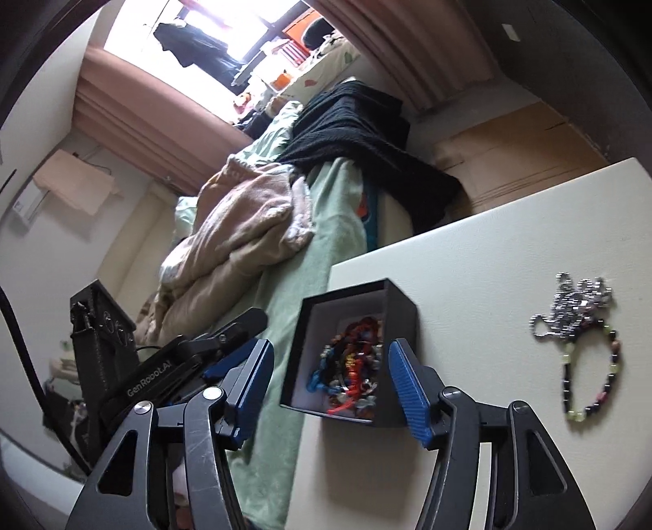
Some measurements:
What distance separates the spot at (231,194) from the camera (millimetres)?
Somewhere near 558 mm.
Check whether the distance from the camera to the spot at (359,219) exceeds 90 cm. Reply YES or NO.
NO
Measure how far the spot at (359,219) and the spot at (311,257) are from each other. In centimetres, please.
I'd say 14.8 cm.
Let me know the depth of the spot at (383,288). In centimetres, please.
I'd say 20.5 cm.
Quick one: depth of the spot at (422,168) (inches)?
26.3 in, roughly.
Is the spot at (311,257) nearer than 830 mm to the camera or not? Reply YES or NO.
YES
